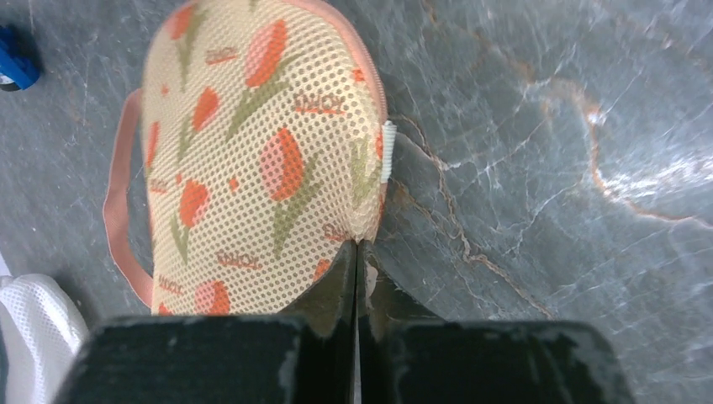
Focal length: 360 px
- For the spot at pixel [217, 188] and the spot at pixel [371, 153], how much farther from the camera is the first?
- Approximately 2.4 centimeters.
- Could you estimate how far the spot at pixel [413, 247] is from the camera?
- Approximately 19.7 centimeters.
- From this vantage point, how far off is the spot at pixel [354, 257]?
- Approximately 12.3 centimeters.
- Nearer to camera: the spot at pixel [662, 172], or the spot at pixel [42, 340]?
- The spot at pixel [662, 172].
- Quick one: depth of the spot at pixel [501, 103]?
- Approximately 15.9 centimeters.
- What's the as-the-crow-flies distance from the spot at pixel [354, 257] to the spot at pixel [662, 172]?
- Approximately 12.4 centimeters.
